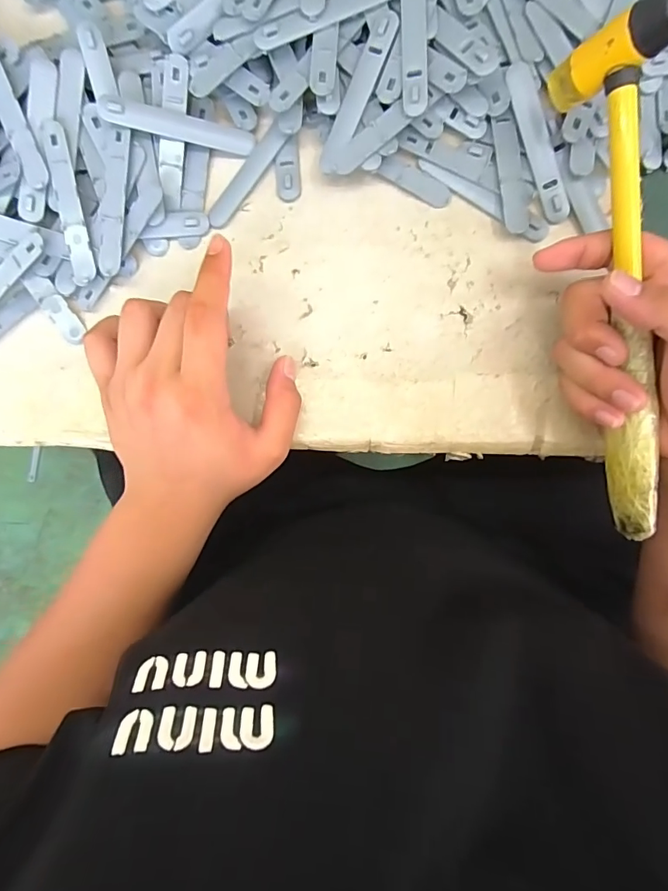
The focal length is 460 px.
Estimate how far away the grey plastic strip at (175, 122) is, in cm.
29.0
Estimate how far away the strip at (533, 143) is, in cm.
28.6
